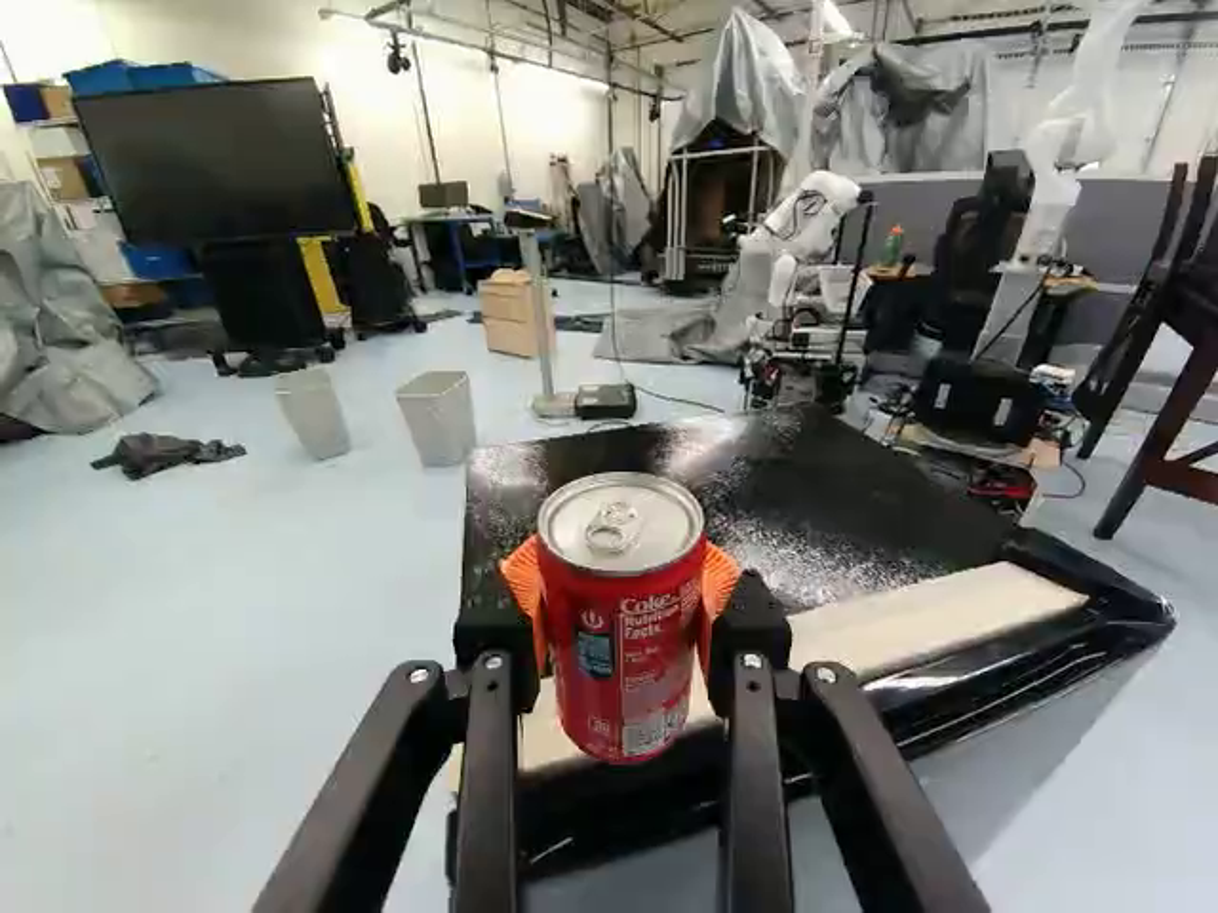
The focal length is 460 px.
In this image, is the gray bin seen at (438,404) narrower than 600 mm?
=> Yes.
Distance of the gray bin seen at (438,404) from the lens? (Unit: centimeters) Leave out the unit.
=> 196.6
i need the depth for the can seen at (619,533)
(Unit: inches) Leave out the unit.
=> 5.7
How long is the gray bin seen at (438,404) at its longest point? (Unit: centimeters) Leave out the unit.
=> 43.2
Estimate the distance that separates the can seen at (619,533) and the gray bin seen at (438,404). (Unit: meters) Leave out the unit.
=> 2.022
